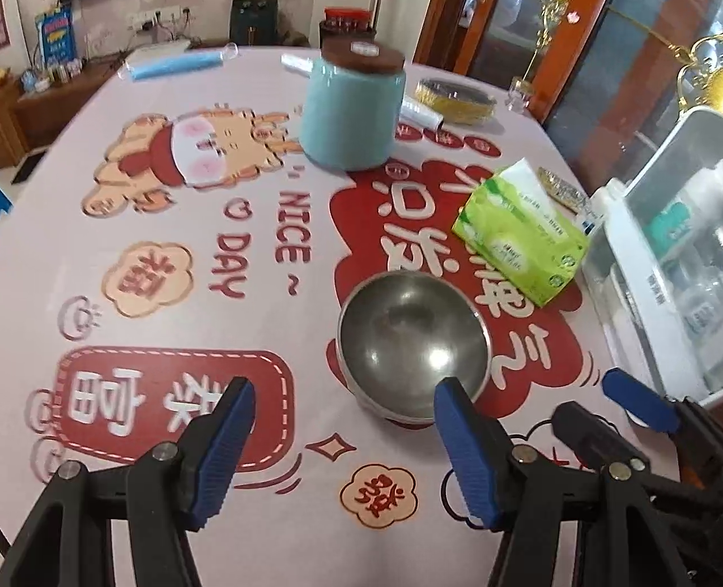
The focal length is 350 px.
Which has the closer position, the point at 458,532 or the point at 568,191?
the point at 458,532

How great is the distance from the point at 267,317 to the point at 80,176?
0.32 m

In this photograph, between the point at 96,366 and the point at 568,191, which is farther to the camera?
the point at 568,191

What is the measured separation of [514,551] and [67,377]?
315mm

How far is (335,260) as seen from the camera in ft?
1.03

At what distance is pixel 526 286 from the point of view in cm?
32.8

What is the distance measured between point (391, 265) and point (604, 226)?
10.20 inches

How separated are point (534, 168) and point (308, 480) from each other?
53.0cm

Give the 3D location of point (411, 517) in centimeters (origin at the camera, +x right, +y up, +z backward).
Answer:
(3.8, -16.2, -21.4)

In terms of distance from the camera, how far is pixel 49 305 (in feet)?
0.75

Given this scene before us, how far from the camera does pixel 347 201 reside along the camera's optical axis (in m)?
0.36

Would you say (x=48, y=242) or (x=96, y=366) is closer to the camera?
(x=96, y=366)

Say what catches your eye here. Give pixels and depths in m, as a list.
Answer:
- steel bowl [414, 346]: 0.251 m
- table [128, 230]: 0.288 m

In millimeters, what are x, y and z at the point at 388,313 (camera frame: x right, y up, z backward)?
(19, -14, -246)

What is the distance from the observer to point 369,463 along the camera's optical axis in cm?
23.1

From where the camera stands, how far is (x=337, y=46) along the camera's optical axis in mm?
288

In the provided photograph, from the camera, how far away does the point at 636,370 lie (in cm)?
28.1

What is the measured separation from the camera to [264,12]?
1143 mm
